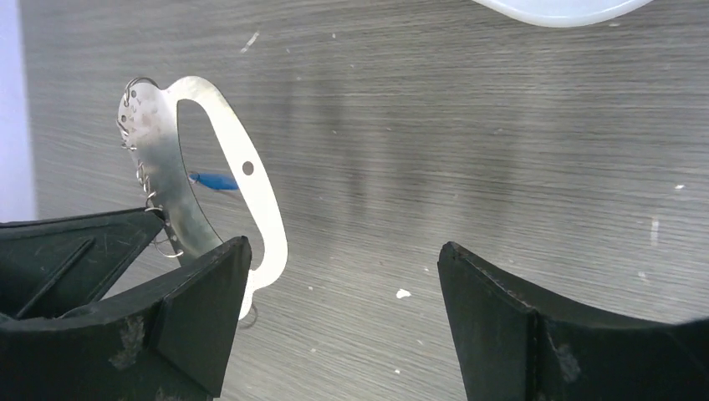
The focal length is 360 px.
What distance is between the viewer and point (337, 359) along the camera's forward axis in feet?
0.99

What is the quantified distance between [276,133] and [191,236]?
12.3 centimetres

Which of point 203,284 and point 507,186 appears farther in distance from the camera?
point 507,186

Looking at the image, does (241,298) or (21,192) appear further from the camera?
(21,192)

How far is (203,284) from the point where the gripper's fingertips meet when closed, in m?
0.06

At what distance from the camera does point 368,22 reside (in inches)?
9.94

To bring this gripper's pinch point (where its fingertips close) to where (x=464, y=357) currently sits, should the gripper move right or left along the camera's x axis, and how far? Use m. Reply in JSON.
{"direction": "right", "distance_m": 0.041}

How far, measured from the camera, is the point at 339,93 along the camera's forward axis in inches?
10.63

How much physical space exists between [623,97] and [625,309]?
11.7 cm

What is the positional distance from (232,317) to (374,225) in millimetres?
153

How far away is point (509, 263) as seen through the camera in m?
0.23

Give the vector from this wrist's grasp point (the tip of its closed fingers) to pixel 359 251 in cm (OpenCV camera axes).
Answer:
(1.1, 1.7, 12.9)

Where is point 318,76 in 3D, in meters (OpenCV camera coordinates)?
(-0.025, -0.099, 0.277)

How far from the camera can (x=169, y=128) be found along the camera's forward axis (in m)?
0.21

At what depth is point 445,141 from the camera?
0.24 meters

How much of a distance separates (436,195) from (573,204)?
0.08 meters

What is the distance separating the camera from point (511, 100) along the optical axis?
0.22 meters

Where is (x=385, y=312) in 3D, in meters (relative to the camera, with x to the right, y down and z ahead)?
(0.027, 0.082, 0.274)

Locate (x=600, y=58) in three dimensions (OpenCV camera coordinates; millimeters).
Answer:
(135, -79, 192)

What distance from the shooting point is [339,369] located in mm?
302

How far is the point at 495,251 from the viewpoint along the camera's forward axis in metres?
0.23

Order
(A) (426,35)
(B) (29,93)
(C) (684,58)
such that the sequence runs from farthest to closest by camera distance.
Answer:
1. (B) (29,93)
2. (A) (426,35)
3. (C) (684,58)

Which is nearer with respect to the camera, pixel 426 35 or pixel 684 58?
pixel 684 58

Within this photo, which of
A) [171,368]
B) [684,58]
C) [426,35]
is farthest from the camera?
[426,35]

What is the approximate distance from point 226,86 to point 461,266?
28.1 cm

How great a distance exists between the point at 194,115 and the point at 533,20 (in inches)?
12.28

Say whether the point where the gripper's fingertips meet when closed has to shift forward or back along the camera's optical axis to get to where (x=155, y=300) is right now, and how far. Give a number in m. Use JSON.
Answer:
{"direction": "back", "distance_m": 0.065}
